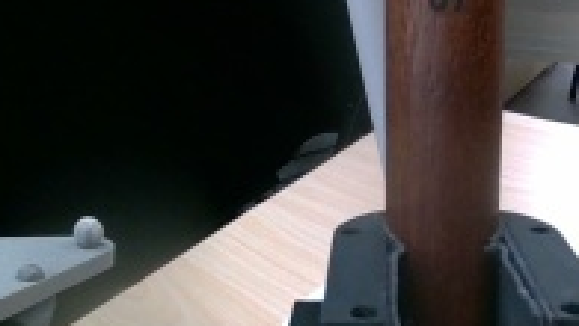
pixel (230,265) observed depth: 50.0 cm
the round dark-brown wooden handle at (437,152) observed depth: 8.7 cm
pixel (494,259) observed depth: 9.2 cm
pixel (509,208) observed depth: 45.5 cm
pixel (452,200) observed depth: 8.8 cm
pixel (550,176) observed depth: 47.4 cm
